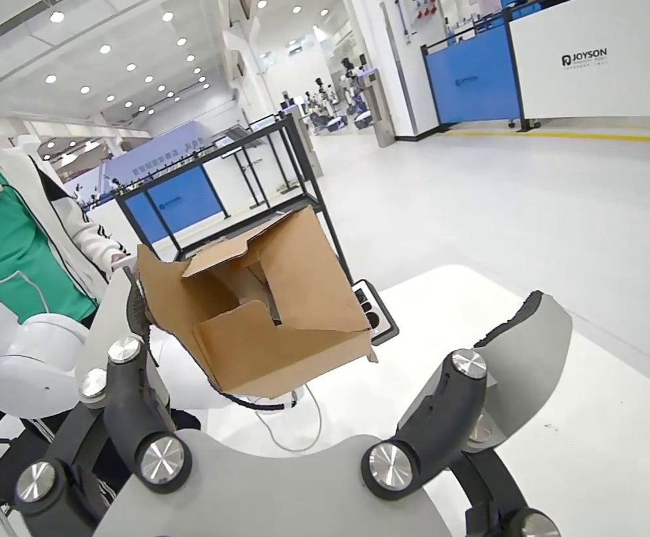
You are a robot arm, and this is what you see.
distance from camera to the spot at pixel [329, 56]? Answer in a sentence.
Answer: The range from the camera to the spot at pixel [329, 56] is 5.04 m.
distance from camera to the spot at pixel [521, 24]? Answer in a sentence.
Answer: The range from the camera to the spot at pixel [521, 24] is 2.49 m.
distance from camera to the spot at pixel [19, 217]? Answer in a sentence.
Answer: The range from the camera to the spot at pixel [19, 217] is 0.64 m.
distance from camera to the spot at pixel [4, 4]? Answer in a sentence.
Answer: The range from the camera to the spot at pixel [4, 4] is 2.52 m.
